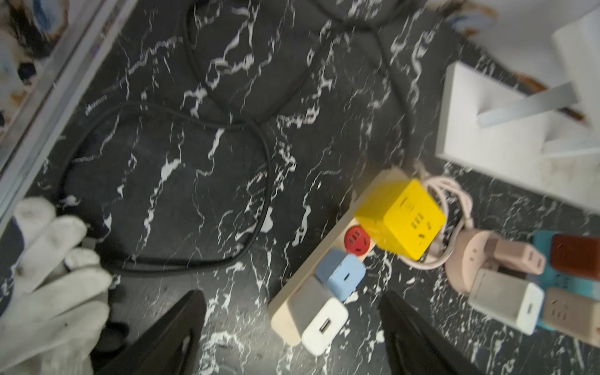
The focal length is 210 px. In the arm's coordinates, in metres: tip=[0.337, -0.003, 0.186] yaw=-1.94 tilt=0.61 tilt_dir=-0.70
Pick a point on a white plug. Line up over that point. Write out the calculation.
White plug: pixel (507, 297)
Where the gripper would land: (262, 241)
Offset right in the image ≈ 0.301 m
Offset up in the image ≈ -0.065 m
Image right, in the arm's axes = (cos(yaw), sin(yaw)) = (cos(-1.94), sin(-1.94)) = (-0.361, -0.933)
Image up, in the arm's axes = (-sin(yaw), cos(yaw)) = (0.933, -0.361)
Move = offset right × image right + offset up × image up = 0.301 × (-0.361, -0.933) + (-0.065) × (0.933, -0.361) = (-0.169, -0.257) m
Target = tip + move = (0.337, -0.003) + (-0.169, -0.257) = (0.168, -0.260) m
Distance to move = √((-0.169)² + (-0.257)²) = 0.308 m
Lined up already (within 0.02 m)? 0.308 ≥ 0.02, so no
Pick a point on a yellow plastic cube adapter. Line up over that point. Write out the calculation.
Yellow plastic cube adapter: pixel (401, 216)
Where the gripper would land: (262, 241)
Offset right in the image ≈ 0.130 m
Offset up in the image ≈ 0.032 m
Image right, in the arm's axes = (cos(yaw), sin(yaw)) = (cos(-1.94), sin(-1.94)) = (-0.361, -0.933)
Image up, in the arm's axes = (-sin(yaw), cos(yaw)) = (0.933, -0.361)
Move = offset right × image right + offset up × image up = 0.130 × (-0.361, -0.933) + 0.032 × (0.933, -0.361) = (-0.017, -0.133) m
Target = tip + move = (0.337, -0.003) + (-0.017, -0.133) = (0.320, -0.136) m
Distance to move = √((-0.017)² + (-0.133)²) = 0.134 m
Lined up already (within 0.02 m)? 0.134 ≥ 0.02, so no
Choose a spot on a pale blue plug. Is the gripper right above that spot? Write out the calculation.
Pale blue plug: pixel (340, 270)
Where the gripper would land: (262, 241)
Offset right in the image ≈ 0.074 m
Offset up in the image ≈ -0.019 m
Image right, in the arm's axes = (cos(yaw), sin(yaw)) = (cos(-1.94), sin(-1.94)) = (-0.361, -0.933)
Image up, in the arm's axes = (-sin(yaw), cos(yaw)) = (0.933, -0.361)
Move = offset right × image right + offset up × image up = 0.074 × (-0.361, -0.933) + (-0.019) × (0.933, -0.361) = (-0.044, -0.062) m
Target = tip + move = (0.337, -0.003) + (-0.044, -0.062) = (0.293, -0.065) m
Distance to move = √((-0.044)² + (-0.062)²) = 0.076 m
Lined up (within 0.02 m)? 0.076 ≥ 0.02, so no
